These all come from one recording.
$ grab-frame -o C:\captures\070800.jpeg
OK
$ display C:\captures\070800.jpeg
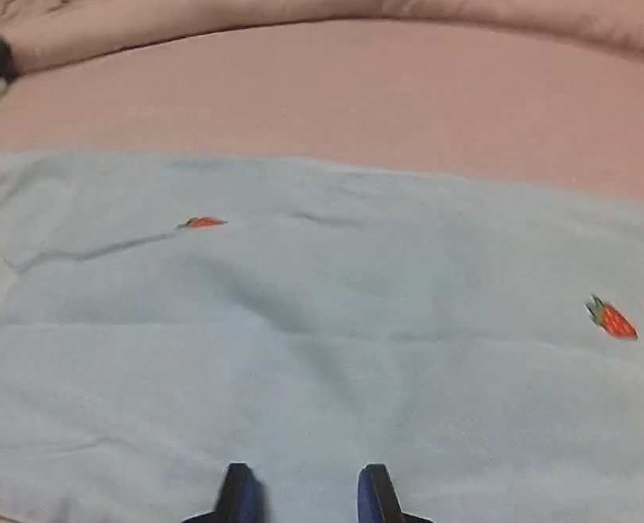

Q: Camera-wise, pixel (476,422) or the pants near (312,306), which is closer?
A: Pixel (476,422).
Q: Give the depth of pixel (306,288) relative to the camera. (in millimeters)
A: Approx. 176 millimetres.
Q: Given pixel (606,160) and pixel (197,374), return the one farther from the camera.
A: Pixel (606,160).
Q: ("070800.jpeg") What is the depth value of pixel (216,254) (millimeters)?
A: Approx. 192 millimetres.
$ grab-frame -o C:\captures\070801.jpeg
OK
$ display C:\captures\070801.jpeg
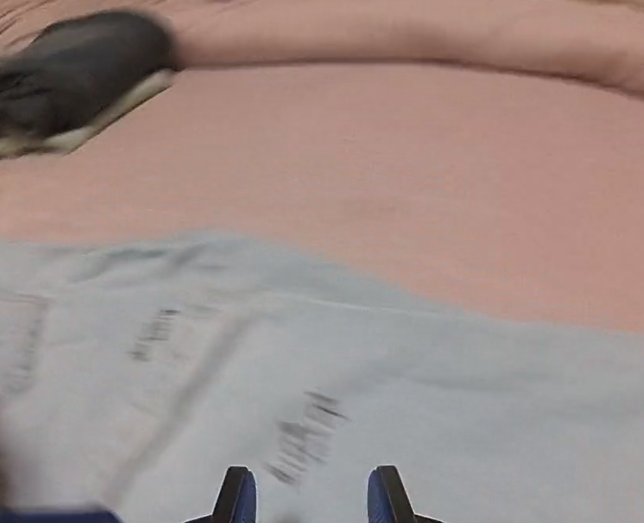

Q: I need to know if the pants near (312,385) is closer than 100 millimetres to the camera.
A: No.
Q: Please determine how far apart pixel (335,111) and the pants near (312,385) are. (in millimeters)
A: Approx. 288 millimetres.
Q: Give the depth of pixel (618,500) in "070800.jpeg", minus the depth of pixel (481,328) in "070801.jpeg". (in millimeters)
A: -101 millimetres.
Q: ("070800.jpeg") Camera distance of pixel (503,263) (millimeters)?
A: Approx. 182 millimetres.
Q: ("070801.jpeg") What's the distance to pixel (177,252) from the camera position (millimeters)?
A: Approx. 254 millimetres.
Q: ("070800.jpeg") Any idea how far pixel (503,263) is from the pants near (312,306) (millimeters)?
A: Approx. 77 millimetres.
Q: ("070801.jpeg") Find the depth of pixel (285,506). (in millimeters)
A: Approx. 163 millimetres.
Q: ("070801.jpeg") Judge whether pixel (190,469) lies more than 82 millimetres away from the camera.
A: Yes.
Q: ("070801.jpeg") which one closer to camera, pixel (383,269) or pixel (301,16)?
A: Pixel (383,269).
